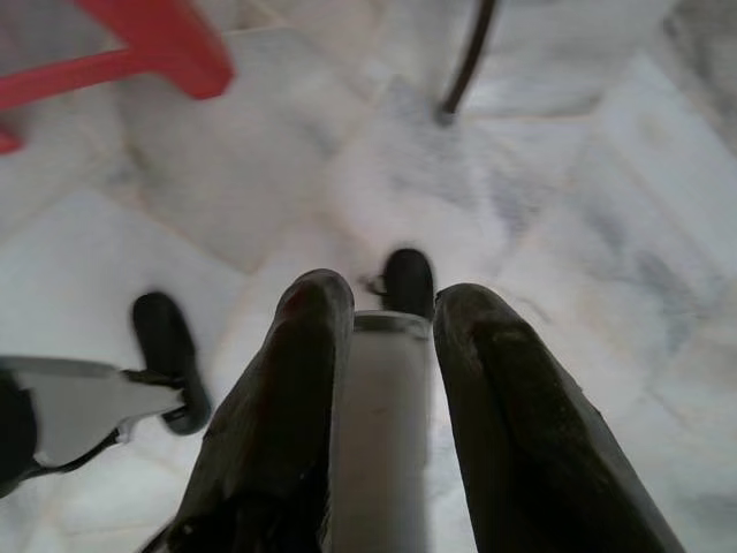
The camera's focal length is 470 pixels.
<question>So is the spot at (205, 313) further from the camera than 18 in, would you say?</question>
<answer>yep</answer>
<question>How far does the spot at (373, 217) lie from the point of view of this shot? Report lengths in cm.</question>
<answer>~63.4 cm</answer>
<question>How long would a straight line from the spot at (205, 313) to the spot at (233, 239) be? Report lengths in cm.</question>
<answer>~11.1 cm</answer>
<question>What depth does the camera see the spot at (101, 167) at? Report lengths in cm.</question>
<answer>~62.0 cm</answer>
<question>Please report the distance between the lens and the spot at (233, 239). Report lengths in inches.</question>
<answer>~24.8 in</answer>
